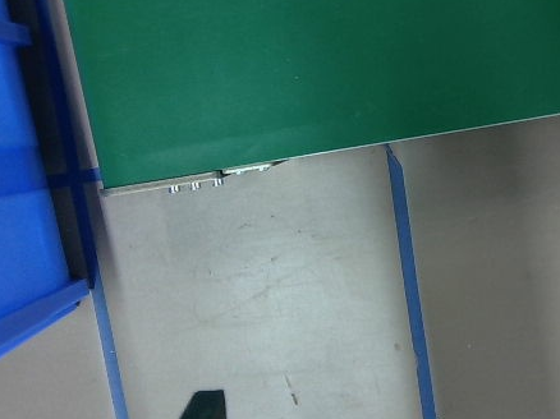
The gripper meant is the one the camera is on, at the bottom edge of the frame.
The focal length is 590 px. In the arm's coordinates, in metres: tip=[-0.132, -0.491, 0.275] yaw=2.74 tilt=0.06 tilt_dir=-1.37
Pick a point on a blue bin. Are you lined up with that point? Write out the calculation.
Blue bin: pixel (14, 288)
Going straight down, the gripper lands at: (398, 239)
Error right in the picture ≈ -0.252 m
Error up in the picture ≈ -0.016 m
Picture right, in the arm's axes = (cos(yaw), sin(yaw)) = (cos(2.74), sin(2.74)) = (-0.920, 0.391)
Picture up, in the arm's axes = (-sin(yaw), cos(yaw)) = (-0.391, -0.920)
Move = error right × picture right + error up × picture up = -0.252 × (-0.920, 0.391) + (-0.016) × (-0.391, -0.920) = (0.238, -0.084) m
Goal = tip + move = (-0.132, -0.491) + (0.238, -0.084) = (0.106, -0.575) m
Distance to move = √(0.238² + (-0.084)²) = 0.252 m
Lined up (within 0.02 m)? 0.252 ≥ 0.02, so no
